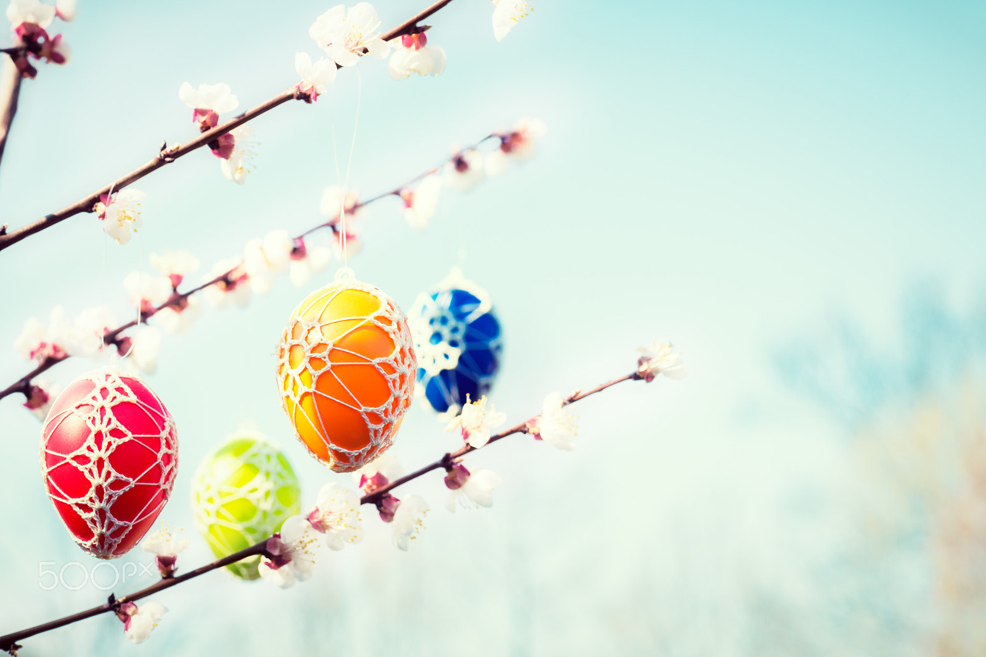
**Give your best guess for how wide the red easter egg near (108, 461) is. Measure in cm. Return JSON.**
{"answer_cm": 4.2}

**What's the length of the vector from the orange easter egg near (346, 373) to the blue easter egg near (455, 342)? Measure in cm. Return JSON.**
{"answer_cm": 13.5}

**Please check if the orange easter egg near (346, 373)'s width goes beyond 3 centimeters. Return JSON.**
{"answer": true}

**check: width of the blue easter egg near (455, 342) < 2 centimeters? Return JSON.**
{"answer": false}

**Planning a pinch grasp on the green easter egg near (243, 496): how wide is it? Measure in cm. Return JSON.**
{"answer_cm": 4.5}

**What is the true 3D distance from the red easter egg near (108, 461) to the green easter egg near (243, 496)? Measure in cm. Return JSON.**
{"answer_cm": 9.9}

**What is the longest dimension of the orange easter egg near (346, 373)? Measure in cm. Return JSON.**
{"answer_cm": 6.3}

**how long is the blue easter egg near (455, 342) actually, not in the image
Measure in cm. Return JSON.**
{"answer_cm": 6.2}

